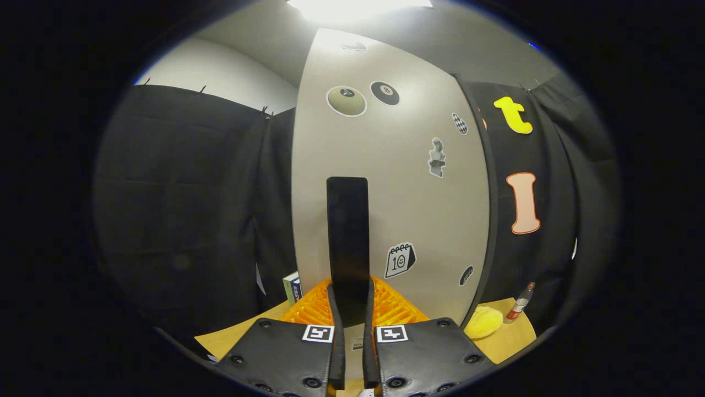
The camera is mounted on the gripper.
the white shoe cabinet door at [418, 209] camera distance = 189 millimeters
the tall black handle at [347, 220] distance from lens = 127 millimeters
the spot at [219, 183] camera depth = 745 millimeters
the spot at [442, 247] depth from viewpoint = 205 millimeters
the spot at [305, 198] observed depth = 139 millimeters
